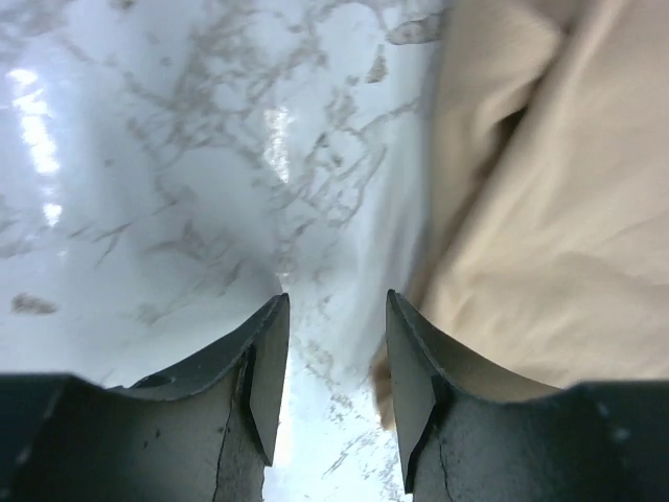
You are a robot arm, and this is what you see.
Quick one: how much further out is the point at [150, 337] than the point at [453, 371]? Tell me briefly. Answer: 2.3 inches.
Quick one: how much further out is the point at [552, 182] than the point at [454, 107]? Tell me briefly. Answer: 1.2 inches.
What's the extra depth of the point at [297, 241] beyond the point at [176, 374]? Tell me briefly. Answer: Looks like 2.8 inches.
Does the point at [346, 28] fall at a range of less than 2 inches from the camera? Answer: No.
